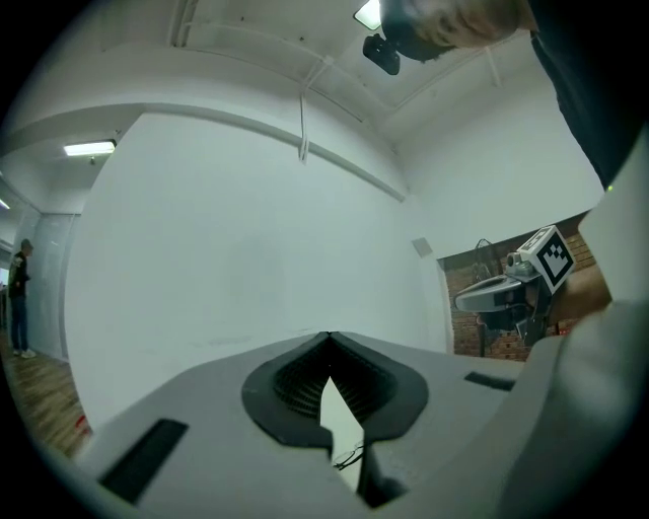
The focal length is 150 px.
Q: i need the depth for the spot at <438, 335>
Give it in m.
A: 1.22 m
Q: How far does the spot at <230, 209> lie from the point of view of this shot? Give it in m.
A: 0.57 m
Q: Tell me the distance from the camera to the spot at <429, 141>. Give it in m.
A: 1.48 m
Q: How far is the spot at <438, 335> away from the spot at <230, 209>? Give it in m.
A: 1.91 m
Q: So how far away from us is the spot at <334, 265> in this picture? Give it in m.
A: 0.81 m
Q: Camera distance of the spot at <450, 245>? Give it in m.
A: 1.28 m
